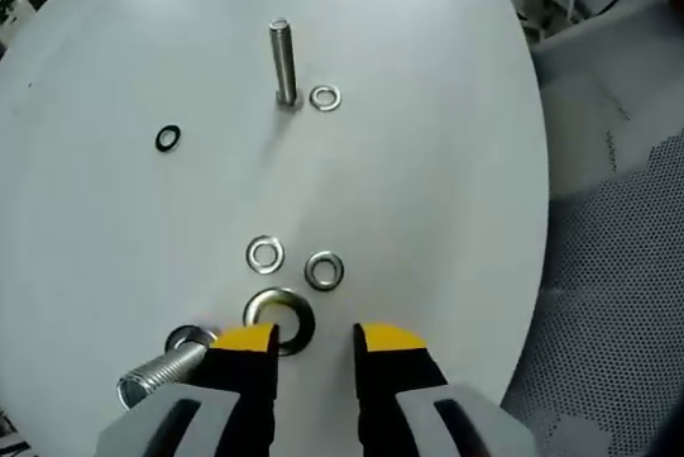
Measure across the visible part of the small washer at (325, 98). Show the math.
True span ≈ 2.0 cm
Edge pixels: (309, 98), (342, 98)
Span in pixels = 342 - 309 = 33 px
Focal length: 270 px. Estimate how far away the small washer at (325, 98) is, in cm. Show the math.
Distance = focal length · true span / span in pixels = 270 · 2.0 / 33 = 16.4 cm
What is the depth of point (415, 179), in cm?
14.1
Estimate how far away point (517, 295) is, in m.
0.124
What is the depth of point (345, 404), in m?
0.112
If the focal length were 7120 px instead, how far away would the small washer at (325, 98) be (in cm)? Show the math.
Distance = focal length · true span / span in pixels = 7120 · 2.0 / 33 = 431.5 cm
